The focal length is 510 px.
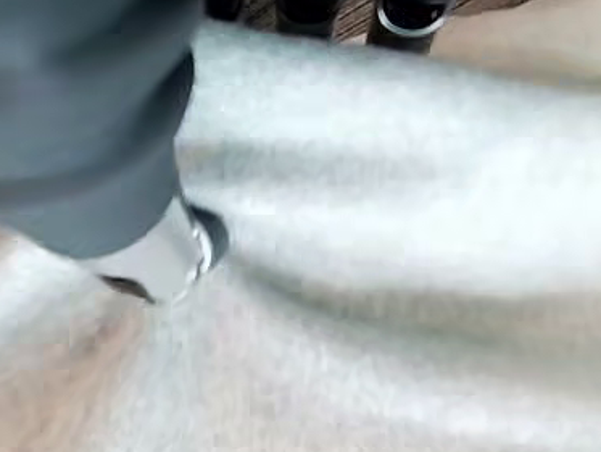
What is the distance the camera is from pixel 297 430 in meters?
0.105

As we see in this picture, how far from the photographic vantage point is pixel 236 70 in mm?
97

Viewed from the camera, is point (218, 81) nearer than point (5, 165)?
No

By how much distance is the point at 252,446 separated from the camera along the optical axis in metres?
0.102

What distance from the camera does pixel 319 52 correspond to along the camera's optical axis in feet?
0.319

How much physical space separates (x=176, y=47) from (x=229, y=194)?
0.046 metres

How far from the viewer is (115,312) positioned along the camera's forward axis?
10.7 cm

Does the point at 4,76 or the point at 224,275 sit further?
the point at 224,275

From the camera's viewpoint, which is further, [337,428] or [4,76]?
[337,428]

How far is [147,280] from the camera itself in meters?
0.086

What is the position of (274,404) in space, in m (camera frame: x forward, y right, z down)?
(0.106, -0.005, 0.037)

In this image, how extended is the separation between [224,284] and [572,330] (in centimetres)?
7.9

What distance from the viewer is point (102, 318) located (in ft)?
0.348

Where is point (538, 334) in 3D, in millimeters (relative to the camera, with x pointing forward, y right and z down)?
(125, 51, 24)

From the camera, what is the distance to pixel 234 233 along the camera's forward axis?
10.6 centimetres

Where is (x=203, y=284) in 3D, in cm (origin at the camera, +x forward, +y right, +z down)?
(10.9, -2.1, 1.3)

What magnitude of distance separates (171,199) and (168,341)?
0.130ft

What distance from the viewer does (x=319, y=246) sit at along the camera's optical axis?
11.0cm

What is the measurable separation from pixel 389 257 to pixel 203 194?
0.042m

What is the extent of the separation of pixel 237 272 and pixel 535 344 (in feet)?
0.220
